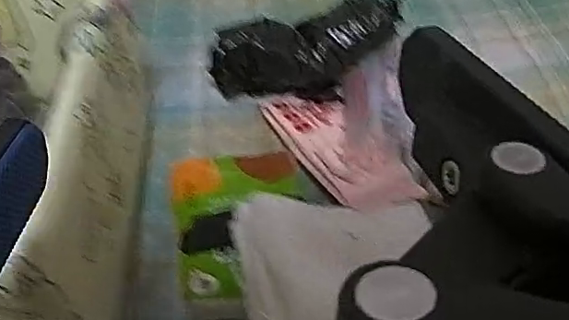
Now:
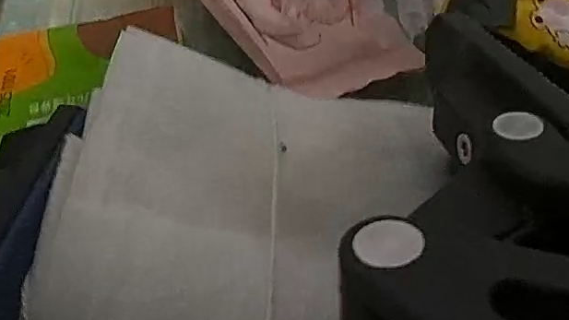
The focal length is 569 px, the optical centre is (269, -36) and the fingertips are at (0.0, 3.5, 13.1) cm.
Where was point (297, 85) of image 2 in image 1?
[357, 205]
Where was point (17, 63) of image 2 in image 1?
[195, 176]
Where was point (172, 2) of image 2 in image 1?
[273, 147]
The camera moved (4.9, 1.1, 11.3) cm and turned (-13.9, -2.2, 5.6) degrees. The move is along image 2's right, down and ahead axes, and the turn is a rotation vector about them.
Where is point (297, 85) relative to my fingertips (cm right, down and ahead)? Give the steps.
Same point in image 1: (357, 205)
Lens distortion: too large to triangulate
Depth by eye ≈ 13.2 cm
Right of the camera = (x - centre x) × depth / focal length = (297 - 269) × 13.2 / 569 = 0.6 cm
Down from the camera = (y - centre y) × depth / focal length = (85 - (-36)) × 13.2 / 569 = 2.8 cm
Offset = (right, down, depth) - fingertips = (0.6, 2.8, 13.2) - (0.0, 3.5, 13.1) = (0.6, -0.7, 0.1) cm
Would closing now pinch that exact spot? yes
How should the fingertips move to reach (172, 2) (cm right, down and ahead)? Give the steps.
Same point in image 1: (273, 147)
Lens distortion: small
Without the rotation = (273, 147) rotated by (13.9, 2.2, -5.6) degrees = (305, 1)
Parallax in x = 305 - 172 = 133 px
Pixels from centre = 305 - 269 = 36 px
Depth = (focal length × move right - pixels from centre × move ahead) / parallax = (569 × 4.9 - 36 × 11.3) / 133 = (2788.1 - 406.8) / 133 = 2381.3 / 133 = 17.9 cm
Right of the camera = (x - centre x) × depth / focal length = (172 - 269) × 17.9 / 569 = -3.1 cm
Down from the camera = (y - centre y) × depth / focal length = (2 - (-36)) × 17.9 / 569 = 1.2 cm
Offset = (right, down, depth) - fingertips = (-3.1, 1.2, 17.9) - (0.0, 3.5, 13.1) = (-3.1, -2.3, 4.8) cm
Would closing now pinch that exact spot? no
